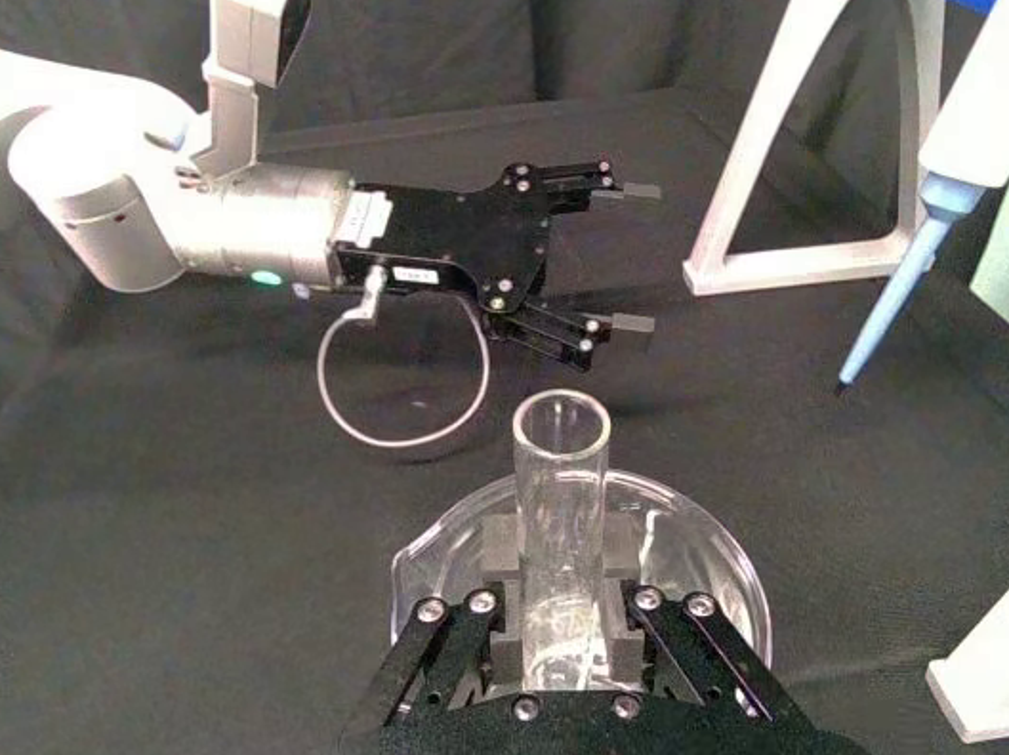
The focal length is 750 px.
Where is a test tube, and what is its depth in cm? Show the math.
Position in the image: (563, 428)
Opposite edges: (519, 539), (601, 539)
Size in pixels = 601 - 519 = 82 px
True size ~ 1.5 cm
Depth = focal length * true size / size in pixels = 750 * 1.5 / 82 = 13.7 cm
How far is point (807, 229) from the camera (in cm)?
55.0
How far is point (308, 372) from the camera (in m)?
0.455
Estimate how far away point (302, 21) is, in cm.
27.6
